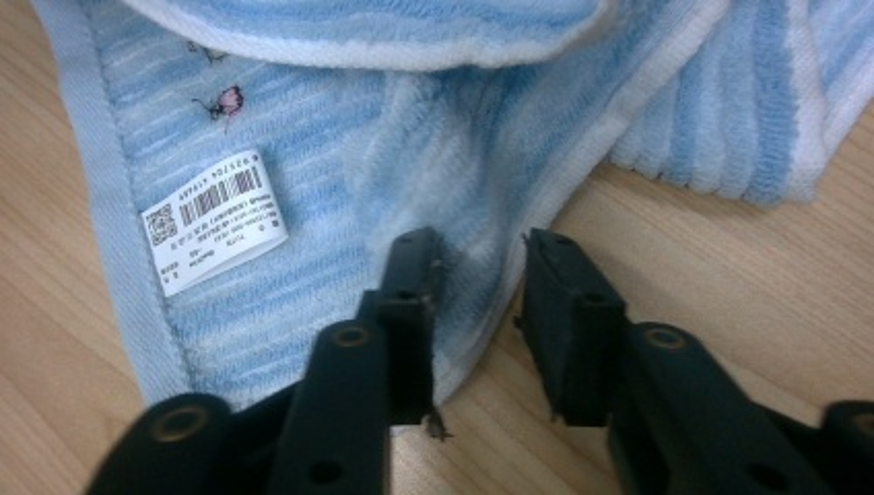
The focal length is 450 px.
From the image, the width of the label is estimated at 0.039 metres.
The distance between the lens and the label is 0.126 metres.
